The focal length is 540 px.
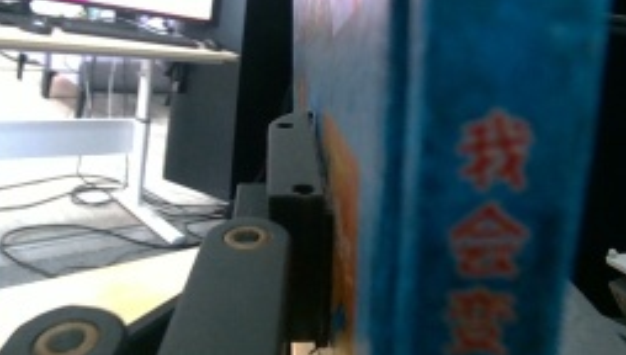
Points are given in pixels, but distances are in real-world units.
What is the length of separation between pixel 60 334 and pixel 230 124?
1963 millimetres

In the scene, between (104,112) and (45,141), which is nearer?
(45,141)

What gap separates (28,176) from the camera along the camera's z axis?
7.659 feet

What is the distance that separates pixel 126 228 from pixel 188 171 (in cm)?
33.9

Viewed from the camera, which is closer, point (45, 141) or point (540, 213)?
point (540, 213)

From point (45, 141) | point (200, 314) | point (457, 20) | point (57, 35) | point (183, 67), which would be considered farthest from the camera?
point (183, 67)

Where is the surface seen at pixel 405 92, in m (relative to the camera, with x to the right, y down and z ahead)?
(0.008, -0.007, 0.046)

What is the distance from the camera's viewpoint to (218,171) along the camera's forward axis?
210.0cm

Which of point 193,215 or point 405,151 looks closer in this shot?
point 405,151

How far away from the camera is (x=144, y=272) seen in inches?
23.82

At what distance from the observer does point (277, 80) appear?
1836 mm

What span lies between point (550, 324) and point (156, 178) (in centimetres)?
252.3

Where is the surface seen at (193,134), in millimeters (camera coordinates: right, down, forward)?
(-487, -176, 2166)

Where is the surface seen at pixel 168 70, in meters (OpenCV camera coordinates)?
(-0.579, -0.431, 2.125)

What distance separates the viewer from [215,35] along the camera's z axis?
6.588 ft

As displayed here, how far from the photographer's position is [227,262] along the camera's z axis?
0.241ft

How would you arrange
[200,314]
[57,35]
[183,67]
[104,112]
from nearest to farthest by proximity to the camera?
[200,314], [57,35], [183,67], [104,112]

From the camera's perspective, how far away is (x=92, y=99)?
276.7cm

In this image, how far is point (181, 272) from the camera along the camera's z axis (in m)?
0.624

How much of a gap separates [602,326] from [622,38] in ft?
4.265

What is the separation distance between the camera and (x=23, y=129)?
5.979 ft

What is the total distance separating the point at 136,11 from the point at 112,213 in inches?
32.14

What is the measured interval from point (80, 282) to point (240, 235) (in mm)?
545
